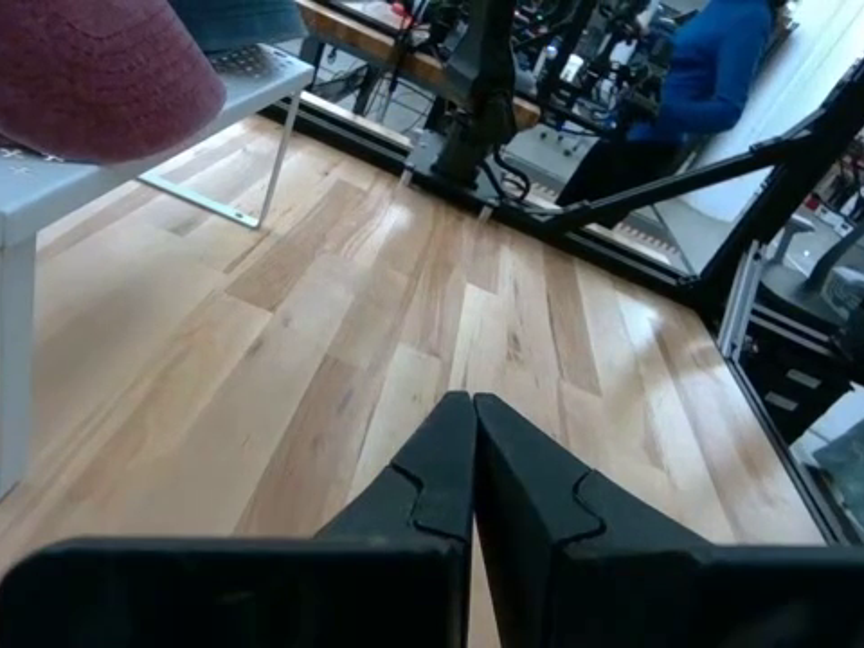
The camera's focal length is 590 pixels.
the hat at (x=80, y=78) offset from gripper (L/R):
11.9 centimetres to the left.
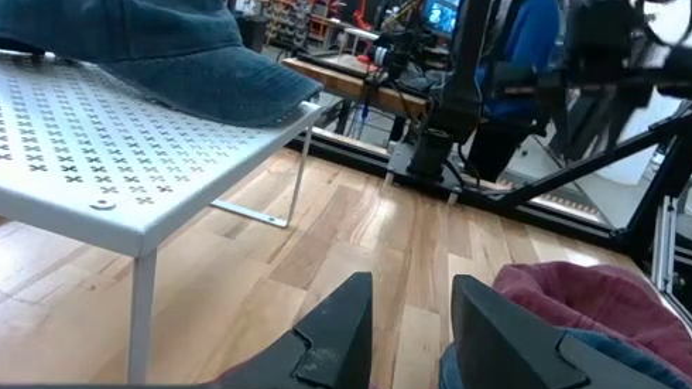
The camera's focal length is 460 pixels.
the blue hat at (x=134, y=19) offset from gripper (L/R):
17.4 centimetres to the left.
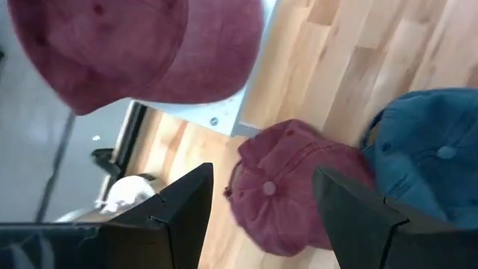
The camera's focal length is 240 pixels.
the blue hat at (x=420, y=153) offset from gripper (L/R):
20.1 centimetres to the right.
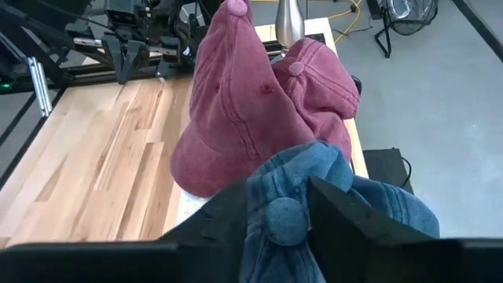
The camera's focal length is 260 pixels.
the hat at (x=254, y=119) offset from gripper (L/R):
1.3 centimetres to the left.
